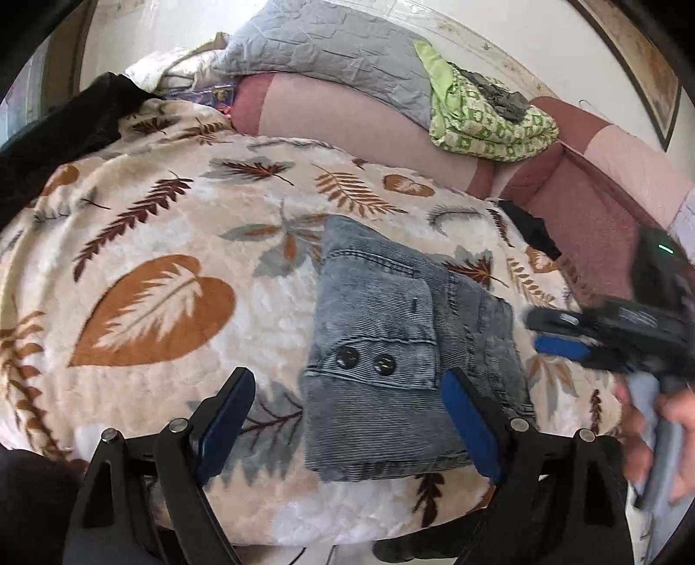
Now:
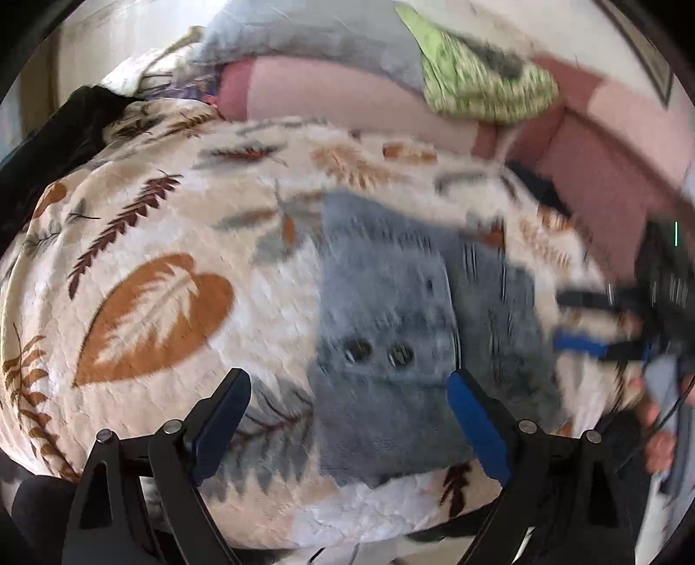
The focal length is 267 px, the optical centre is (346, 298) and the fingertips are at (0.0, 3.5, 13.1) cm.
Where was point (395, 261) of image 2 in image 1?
[385, 284]
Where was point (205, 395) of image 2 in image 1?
[208, 393]
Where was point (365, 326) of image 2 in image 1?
[355, 337]
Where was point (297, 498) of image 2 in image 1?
[279, 494]
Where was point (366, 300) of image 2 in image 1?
[358, 315]
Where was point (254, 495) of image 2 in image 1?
[239, 487]
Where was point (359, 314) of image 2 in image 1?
[351, 327]
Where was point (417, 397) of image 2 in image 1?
[398, 401]
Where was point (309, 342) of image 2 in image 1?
[302, 352]
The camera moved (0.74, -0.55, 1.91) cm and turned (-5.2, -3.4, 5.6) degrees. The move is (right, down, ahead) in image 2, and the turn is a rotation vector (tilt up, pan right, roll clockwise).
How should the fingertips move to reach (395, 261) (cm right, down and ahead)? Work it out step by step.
Same point in image 1: (385, 284)
Lens distortion: small
With the camera's turn undone = (385, 284) rotated by (5.2, 3.4, -5.6) degrees = (399, 255)
Shift in y = 255 - 261 = -6 px, too small to triangulate
Depth ≈ 18.2 cm
Right of the camera = (x - centre x) * depth / focal length = (395 - 346) * 18.2 / 267 = 3.3 cm
Down from the camera = (y - centre y) * depth / focal length = (261 - 298) * 18.2 / 267 = -2.5 cm
Offset = (right, down, depth) - fingertips = (3.3, -2.5, 18.2) - (0.0, 3.5, 13.1) = (3.3, -6.0, 5.1) cm
Is that point where the fingertips would close? no
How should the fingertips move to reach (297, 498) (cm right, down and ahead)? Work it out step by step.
Same point in image 1: (279, 494)
Lens distortion: large, but it has little effect on this depth
With the camera's turn undone = (279, 494) rotated by (5.2, 3.4, -5.6) degrees = (316, 462)
Shift in y = 462 - 498 = -36 px
Pixels from centre = 462 - 298 = 164 px
Depth = (focal length * move down - pixels from centre * move ahead) / shift = (267 * (-0.55) - 164 * 1.91) / (-36) = (-146.85 - 313.24) / (-36) = -460.09 / (-36) = 12.8 cm
Right of the camera ≈ -3.0 cm
Down from the camera ≈ 12.3 cm
Offset = (right, down, depth) - fingertips = (-3.0, 12.3, 12.8) - (0.0, 3.5, 13.1) = (-3.0, 8.8, -0.3) cm
Is that point where the fingertips would close? no
